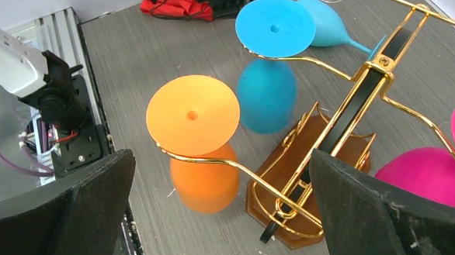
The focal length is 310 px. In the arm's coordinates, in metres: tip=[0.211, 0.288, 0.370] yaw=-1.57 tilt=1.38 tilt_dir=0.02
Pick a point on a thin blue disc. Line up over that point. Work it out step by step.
Thin blue disc: at (274, 27)
Going straight down, the gripper lands at: (238, 246)
Gap right in the picture ≈ 0.044 m
Gap up in the picture ≈ 0.163 m
Picture right, in the arm's axes = (cos(yaw), sin(yaw)) = (cos(-1.57), sin(-1.57)) = (0.001, -1.000)
Picture up, in the arm's axes = (-sin(yaw), cos(yaw)) = (1.000, 0.001)
Move = gap right * picture right + gap up * picture up = 0.044 * (0.001, -1.000) + 0.163 * (1.000, 0.001) = (0.163, -0.044) m
New position = tip + move = (0.211, 0.288) + (0.163, -0.044) = (0.374, 0.244) m
Distance to move = sqrt(0.163^2 + (-0.044)^2) = 0.169 m
Lined up before moving (within 0.02 m)? 0.169 >= 0.02, so no
